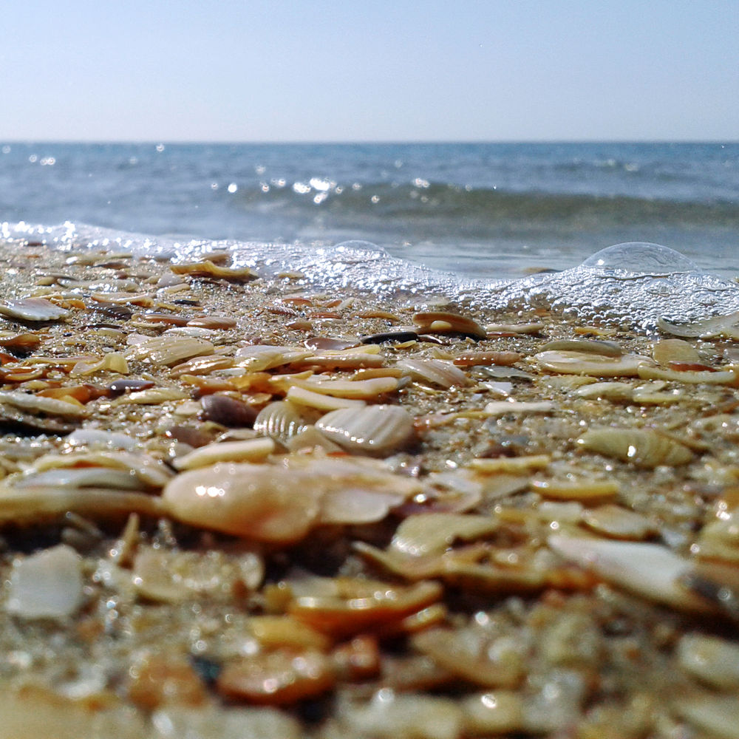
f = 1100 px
Of the seashell near x=278, y=494 and the brown seashell near x=276, y=678, the camera is closer to the brown seashell.
The white seashell near x=632, y=567 sits 10.8 centimeters from the camera.
The distance between the lens and the spot at x=386, y=590 is 10.9 centimeters.
The vector from the white seashell near x=632, y=567 to the brown seashell near x=276, y=678 has a length of 3.7 centimeters.
Going straight from the spot at x=659, y=629 to the seashell near x=278, y=494 covers 4.1 centimeters.
In the real scene, the spot at x=386, y=590 and the spot at x=175, y=564 are separated by 2.3 centimeters, point to point.
